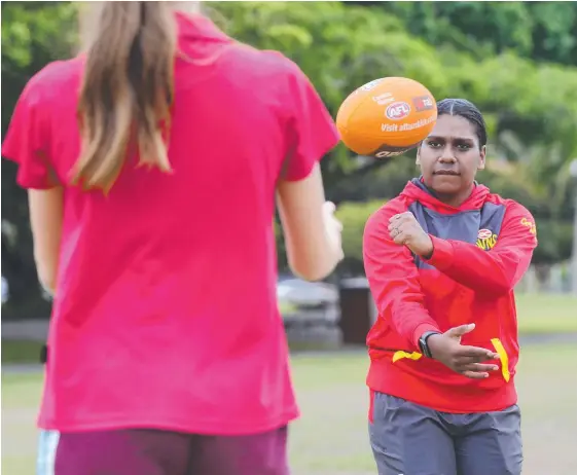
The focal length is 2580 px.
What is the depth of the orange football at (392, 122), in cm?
904.2
